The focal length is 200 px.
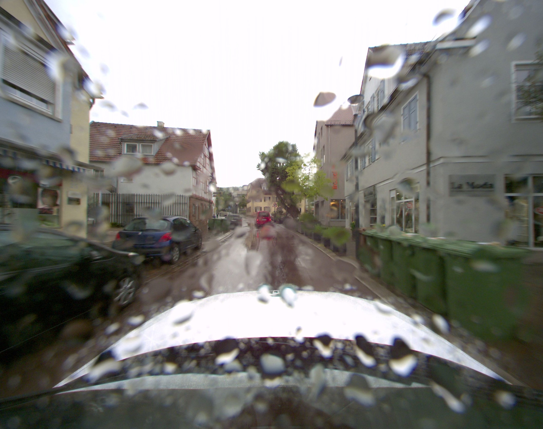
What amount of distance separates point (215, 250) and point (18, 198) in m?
6.52

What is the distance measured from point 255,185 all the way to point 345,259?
193 ft

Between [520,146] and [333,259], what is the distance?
6.22 meters

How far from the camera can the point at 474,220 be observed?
19.9 feet

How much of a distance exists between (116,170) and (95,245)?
18793 millimetres

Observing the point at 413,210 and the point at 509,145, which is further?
the point at 413,210

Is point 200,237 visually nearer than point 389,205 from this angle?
Yes

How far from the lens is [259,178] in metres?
66.6

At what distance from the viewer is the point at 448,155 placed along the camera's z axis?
6.05 meters

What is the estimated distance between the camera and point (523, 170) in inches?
233

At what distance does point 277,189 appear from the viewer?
2702 centimetres

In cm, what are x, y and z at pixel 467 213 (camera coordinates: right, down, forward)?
(574, 2, 607)

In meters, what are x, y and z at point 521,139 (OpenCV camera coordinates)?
(7.04, -2.09, 5.82)

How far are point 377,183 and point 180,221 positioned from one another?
32.1ft

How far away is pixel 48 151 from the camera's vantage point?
20.3 ft

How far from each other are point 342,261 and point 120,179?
19852 mm

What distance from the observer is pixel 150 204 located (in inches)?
709

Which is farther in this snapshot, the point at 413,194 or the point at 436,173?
the point at 413,194

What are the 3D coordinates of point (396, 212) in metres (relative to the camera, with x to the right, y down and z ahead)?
(5.43, -0.05, 9.08)

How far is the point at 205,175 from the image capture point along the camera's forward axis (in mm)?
23329

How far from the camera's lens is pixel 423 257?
10.4 feet

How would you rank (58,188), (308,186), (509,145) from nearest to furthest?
1. (509,145)
2. (58,188)
3. (308,186)

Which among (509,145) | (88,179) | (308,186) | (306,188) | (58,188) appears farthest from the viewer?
(306,188)
